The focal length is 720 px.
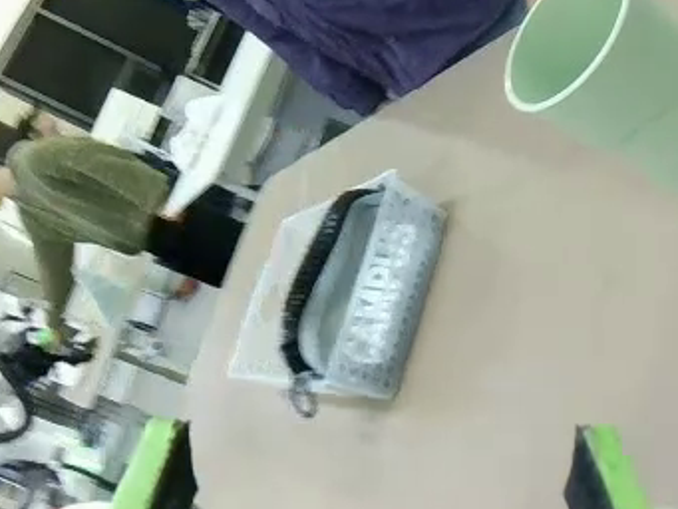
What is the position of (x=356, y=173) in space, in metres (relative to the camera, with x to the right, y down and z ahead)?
(0.024, -0.109, 0.965)

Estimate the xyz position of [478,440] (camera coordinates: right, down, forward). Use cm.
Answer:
(10.3, 13.9, 51.7)

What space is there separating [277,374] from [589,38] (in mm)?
604

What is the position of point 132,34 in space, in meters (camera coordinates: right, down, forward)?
(-1.804, -1.898, 5.865)

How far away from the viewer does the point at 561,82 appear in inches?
14.10

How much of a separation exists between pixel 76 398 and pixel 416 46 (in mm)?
2071

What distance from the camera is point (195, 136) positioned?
2341mm

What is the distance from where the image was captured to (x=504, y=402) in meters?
0.508

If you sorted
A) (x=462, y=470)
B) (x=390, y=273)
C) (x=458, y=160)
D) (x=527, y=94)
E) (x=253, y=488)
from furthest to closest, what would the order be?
(x=253, y=488), (x=458, y=160), (x=390, y=273), (x=462, y=470), (x=527, y=94)

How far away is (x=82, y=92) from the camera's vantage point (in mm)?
5863

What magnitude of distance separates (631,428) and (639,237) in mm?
130

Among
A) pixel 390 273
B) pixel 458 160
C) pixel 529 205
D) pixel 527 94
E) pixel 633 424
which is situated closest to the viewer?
pixel 527 94

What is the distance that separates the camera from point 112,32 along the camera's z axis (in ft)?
19.086

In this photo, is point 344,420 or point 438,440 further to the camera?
point 344,420

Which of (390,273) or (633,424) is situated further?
(390,273)

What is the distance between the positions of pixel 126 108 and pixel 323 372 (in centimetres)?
475.8

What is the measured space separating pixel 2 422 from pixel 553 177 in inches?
39.68

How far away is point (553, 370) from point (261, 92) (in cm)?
175.4

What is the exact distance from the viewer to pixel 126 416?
8.265 ft

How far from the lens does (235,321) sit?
1.204 meters

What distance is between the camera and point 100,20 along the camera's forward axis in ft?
18.943

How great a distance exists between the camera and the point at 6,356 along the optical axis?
1.117m
